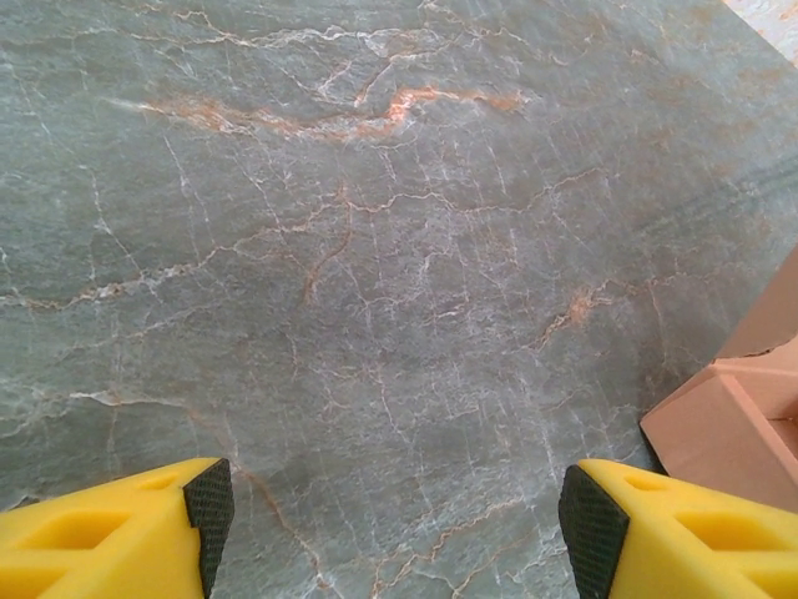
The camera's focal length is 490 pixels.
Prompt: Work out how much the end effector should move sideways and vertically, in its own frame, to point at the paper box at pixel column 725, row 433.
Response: To center the paper box at pixel column 725, row 433 on the tool axis, the gripper moves 124 mm right and 54 mm down.

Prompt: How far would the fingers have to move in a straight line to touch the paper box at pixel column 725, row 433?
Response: About 155 mm from the paper box at pixel column 725, row 433.

